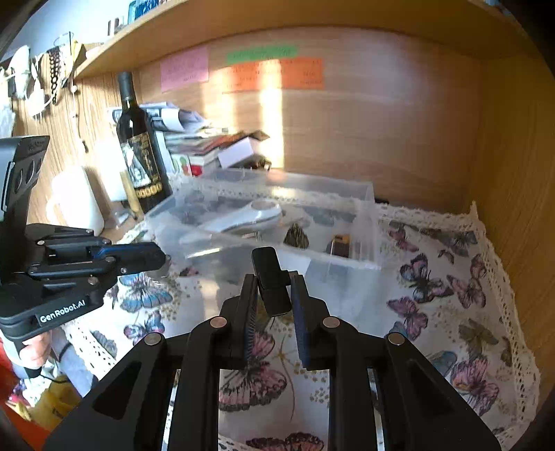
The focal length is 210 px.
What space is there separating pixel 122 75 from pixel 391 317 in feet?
1.696

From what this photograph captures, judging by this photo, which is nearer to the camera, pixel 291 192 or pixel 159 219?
pixel 159 219

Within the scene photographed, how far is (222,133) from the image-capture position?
1.265 feet

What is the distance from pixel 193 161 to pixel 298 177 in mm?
201

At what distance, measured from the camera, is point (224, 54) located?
31.2 centimetres

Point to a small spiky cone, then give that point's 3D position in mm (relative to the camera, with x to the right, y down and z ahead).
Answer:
(296,238), at (30, 10, 271)

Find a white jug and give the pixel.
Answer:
(76, 201)

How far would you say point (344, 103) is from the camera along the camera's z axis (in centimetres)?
31.4

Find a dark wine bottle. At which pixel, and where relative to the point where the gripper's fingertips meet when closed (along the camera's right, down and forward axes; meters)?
(141, 149), offset (-0.224, -0.173, 0.165)

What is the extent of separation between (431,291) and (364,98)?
32.0cm

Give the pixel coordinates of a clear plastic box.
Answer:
[368, 222]

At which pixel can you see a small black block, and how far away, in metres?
(271,281), 0.124 metres

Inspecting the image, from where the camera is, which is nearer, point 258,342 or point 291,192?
point 258,342

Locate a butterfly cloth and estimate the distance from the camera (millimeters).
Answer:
[434,312], 174 millimeters

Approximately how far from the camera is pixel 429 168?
31.4 cm

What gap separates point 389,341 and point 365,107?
373 millimetres

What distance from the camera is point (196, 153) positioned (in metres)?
0.350

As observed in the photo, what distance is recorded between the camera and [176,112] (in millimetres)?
299

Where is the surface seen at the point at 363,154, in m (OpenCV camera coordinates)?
(0.170, -0.142, 0.357)

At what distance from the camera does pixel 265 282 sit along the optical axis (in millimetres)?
123

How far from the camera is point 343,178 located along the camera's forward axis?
39.9 centimetres

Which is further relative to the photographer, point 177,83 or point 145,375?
point 177,83

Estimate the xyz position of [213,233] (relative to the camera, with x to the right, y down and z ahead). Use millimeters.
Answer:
(-55, 3, 191)
